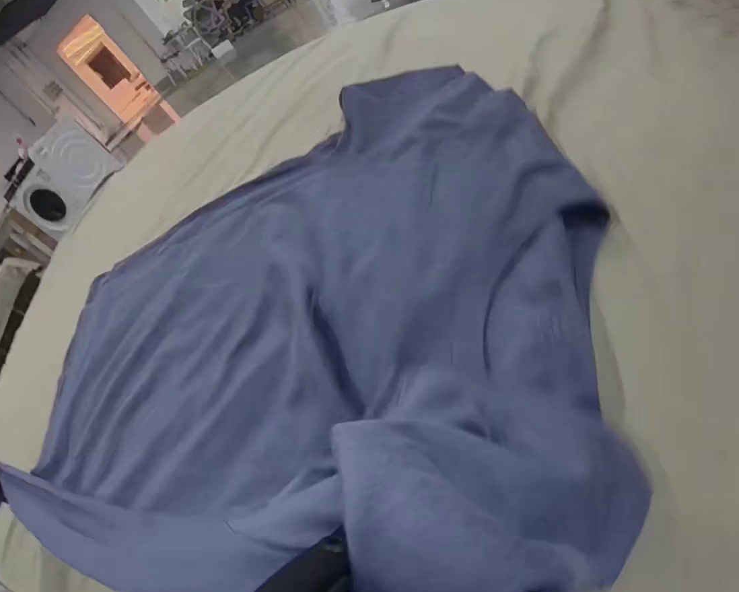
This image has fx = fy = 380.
If you measured straight from point <258, 109> to the shirt at <307, 322> with a ruler, what would you get in m? No need to be exact. Number only. 0.56
What distance separates the shirt at <307, 322> from the camera in m? No need to be exact. Number only. 0.26
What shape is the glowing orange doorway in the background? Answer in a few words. A tall rectangle
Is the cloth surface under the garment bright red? No, the cloth surface is a pale beige.
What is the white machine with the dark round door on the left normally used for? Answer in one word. Laundry
Depth to point <546, 351>, please. [m] No need to be exact. Number only. 0.18
